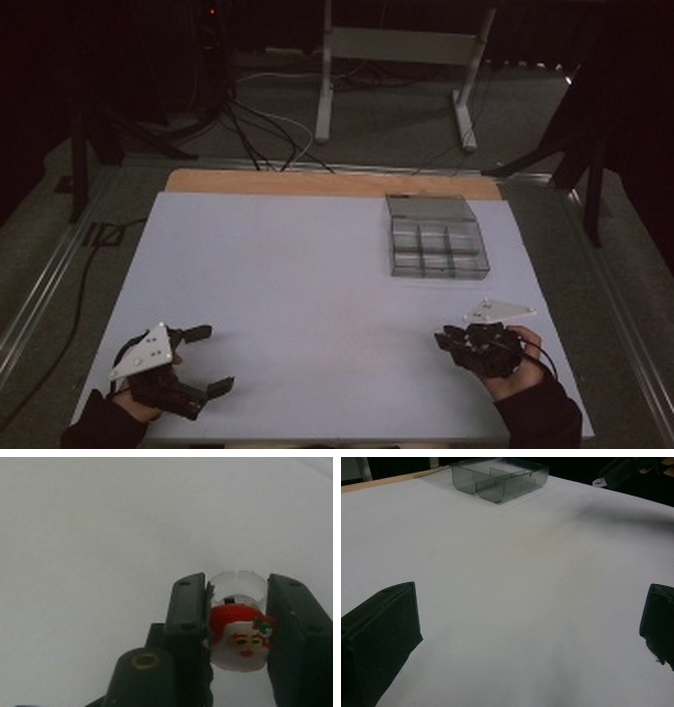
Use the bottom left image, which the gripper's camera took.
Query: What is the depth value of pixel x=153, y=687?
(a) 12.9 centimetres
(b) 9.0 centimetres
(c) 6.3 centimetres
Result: c
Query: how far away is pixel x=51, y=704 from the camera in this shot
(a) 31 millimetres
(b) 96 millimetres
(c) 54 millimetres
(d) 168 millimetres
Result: d
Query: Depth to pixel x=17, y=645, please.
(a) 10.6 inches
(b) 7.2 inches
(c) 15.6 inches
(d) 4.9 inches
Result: b
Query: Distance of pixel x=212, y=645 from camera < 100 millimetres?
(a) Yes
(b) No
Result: a
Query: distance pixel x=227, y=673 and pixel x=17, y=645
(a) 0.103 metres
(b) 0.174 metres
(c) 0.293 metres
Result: a
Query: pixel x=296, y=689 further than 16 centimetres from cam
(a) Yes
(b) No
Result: b
